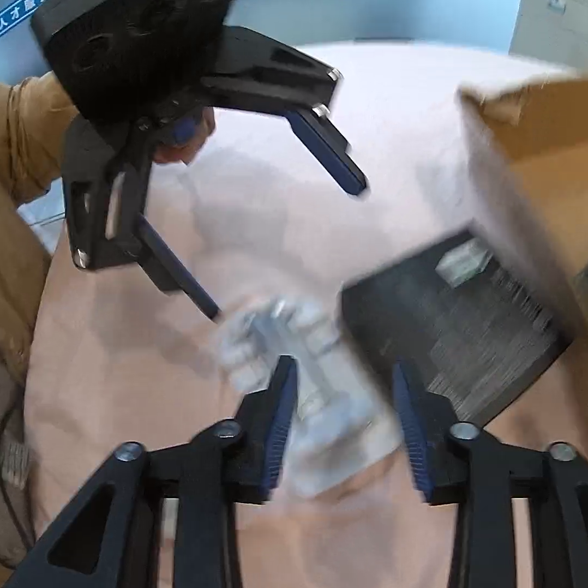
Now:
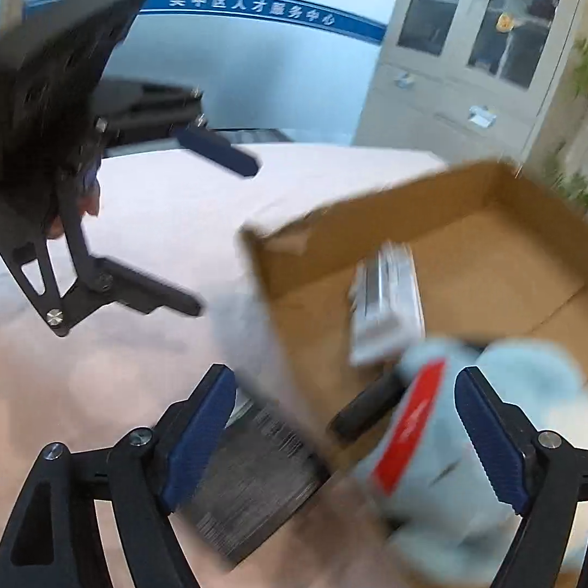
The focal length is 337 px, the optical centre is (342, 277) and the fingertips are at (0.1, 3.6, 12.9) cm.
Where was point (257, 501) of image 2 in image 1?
[497, 366]
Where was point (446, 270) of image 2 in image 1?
out of view
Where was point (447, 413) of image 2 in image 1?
out of view
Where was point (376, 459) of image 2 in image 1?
out of view
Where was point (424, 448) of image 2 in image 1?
out of view
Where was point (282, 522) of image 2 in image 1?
[523, 389]
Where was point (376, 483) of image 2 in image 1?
out of view
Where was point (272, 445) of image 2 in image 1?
[513, 306]
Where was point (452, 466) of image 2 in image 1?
out of view
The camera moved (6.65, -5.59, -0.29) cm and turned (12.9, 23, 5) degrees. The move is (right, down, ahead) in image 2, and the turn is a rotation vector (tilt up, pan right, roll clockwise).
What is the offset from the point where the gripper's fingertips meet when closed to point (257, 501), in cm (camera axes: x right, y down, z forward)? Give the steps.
Match in image 1: (497, 366)
Lens distortion: too large to triangulate
Depth by eye ≈ 15.5 cm
Right of the camera ≈ -4.8 cm
Down from the camera ≈ 12.7 cm
Offset = (right, down, depth) − fingertips = (-4.8, 12.7, 15.5) − (0.1, 3.6, 12.9) = (-4.9, 9.1, 2.6) cm
Between the fingers? no
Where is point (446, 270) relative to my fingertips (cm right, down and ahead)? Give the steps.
Match in image 1: out of view, so can't triangulate
Depth by eye ≈ 34.7 cm
Right of the camera ≈ 11.1 cm
Down from the camera ≈ -0.7 cm
Offset = (right, down, depth) − fingertips = (11.1, -0.7, 34.7) − (0.1, 3.6, 12.9) = (11.0, -4.3, 21.8) cm
Between the fingers? no
